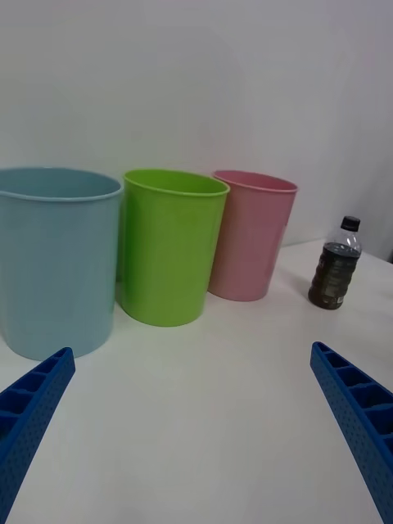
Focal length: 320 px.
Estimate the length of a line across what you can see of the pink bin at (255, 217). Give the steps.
True span ≈ 25.9 cm
Edge pixels: (242, 301), (256, 174)
Apparent span = √((256 - 242)² + (301 - 174)²) = 128 px
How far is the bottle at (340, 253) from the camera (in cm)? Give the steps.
True span ≈ 18.7 cm
Edge pixels: (321, 307), (354, 217)
Apparent span = √((354 - 321)² + (307 - 217)²) = 96 px
Depth = focal length · true span / apparent span = 320 · 18.7 / 96 = 62.3 cm
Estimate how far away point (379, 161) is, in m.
1.033
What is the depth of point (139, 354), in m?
0.430
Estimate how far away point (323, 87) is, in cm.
74.9
